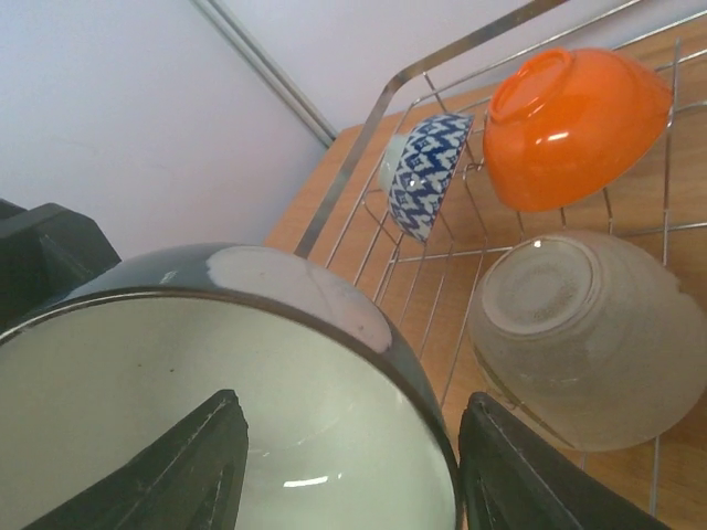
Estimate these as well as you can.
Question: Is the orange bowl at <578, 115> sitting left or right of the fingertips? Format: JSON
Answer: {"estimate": "right"}

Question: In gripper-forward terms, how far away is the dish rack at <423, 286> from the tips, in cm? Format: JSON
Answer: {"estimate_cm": 28.0}

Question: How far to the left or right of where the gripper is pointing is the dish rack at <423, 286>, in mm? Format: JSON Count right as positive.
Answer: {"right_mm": 64}

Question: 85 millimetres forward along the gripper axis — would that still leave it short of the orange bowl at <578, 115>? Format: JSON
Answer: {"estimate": true}

